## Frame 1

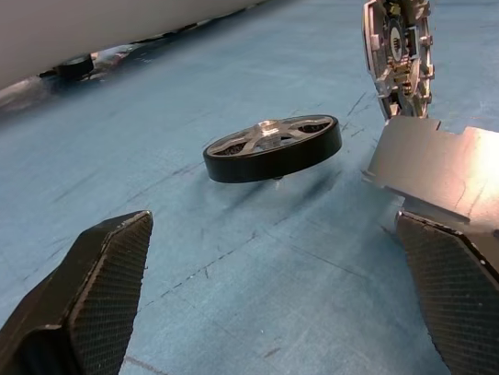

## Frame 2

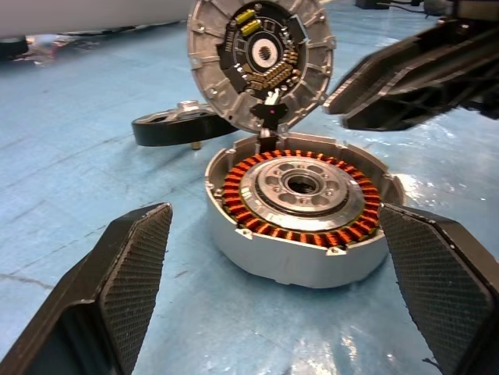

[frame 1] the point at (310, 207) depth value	19.7 centimetres
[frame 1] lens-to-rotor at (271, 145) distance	18.7 centimetres
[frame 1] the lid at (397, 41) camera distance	16.0 centimetres
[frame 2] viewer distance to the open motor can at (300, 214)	13.4 centimetres
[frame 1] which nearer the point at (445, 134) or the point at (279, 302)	The point at (445, 134)
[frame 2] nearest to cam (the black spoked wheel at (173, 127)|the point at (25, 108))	The black spoked wheel at (173, 127)
